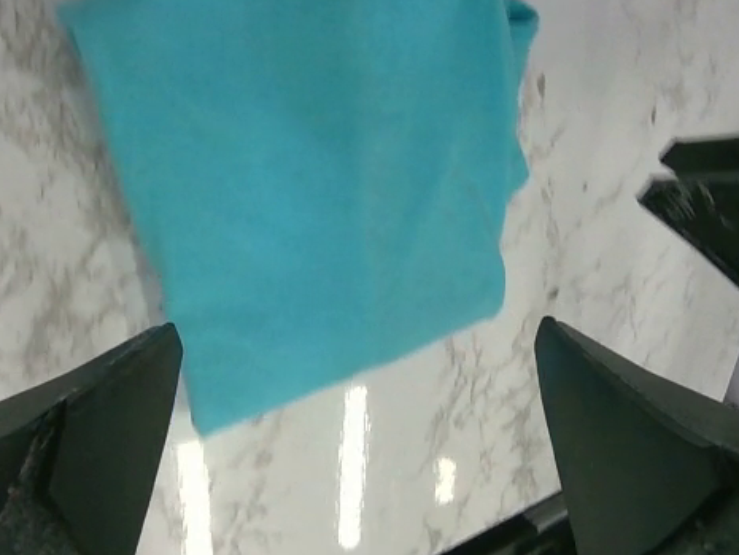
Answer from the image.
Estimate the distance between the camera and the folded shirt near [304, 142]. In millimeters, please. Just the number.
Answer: 276
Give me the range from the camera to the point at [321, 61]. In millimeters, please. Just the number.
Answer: 269
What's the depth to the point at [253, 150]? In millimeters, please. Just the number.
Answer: 265
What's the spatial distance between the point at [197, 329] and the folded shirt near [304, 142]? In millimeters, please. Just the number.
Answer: 99
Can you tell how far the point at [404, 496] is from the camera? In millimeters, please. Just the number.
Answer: 473
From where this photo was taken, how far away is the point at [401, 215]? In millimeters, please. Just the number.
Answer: 320
